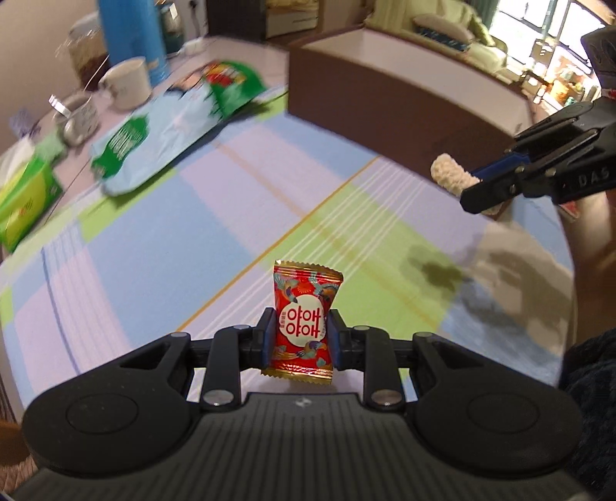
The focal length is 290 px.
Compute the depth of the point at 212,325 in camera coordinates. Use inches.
9.2 in

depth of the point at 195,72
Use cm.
36.0 cm

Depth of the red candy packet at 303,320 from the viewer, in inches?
5.9 in

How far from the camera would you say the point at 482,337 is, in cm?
23.3 cm

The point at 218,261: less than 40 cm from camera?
yep

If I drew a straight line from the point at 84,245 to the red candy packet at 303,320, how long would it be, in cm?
28.7 cm

